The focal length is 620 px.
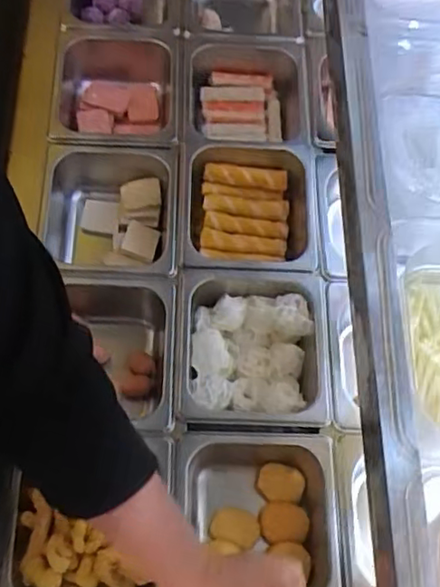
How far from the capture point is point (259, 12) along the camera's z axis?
975mm

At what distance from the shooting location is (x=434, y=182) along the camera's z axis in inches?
20.51

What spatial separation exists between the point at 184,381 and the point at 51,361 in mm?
265

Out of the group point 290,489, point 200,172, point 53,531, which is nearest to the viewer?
point 53,531

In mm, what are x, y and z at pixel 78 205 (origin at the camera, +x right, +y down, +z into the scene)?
(-183, -112, 805)

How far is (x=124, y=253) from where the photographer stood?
2.471ft

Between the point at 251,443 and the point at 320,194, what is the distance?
1.061ft

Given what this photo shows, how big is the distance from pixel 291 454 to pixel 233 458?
0.212ft

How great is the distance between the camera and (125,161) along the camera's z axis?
779mm

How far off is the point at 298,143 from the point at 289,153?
0.059 feet

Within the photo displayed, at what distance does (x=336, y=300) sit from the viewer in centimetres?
69.5

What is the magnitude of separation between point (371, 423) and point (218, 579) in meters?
0.16

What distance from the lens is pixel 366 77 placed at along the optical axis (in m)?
0.56

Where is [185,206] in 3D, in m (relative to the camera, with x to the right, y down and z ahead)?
(-0.043, -0.103, 0.760)

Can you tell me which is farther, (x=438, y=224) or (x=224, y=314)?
(x=224, y=314)

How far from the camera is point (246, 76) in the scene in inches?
34.45

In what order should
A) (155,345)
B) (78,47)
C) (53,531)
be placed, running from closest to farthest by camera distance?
(53,531), (155,345), (78,47)

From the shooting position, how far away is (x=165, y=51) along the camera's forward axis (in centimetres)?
85.3

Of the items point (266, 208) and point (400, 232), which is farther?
point (266, 208)

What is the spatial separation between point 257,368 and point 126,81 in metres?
0.46

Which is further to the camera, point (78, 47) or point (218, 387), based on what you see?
point (78, 47)

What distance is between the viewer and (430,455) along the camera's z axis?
0.38 meters

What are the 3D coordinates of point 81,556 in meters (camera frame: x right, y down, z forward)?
(-0.129, 0.245, 0.547)
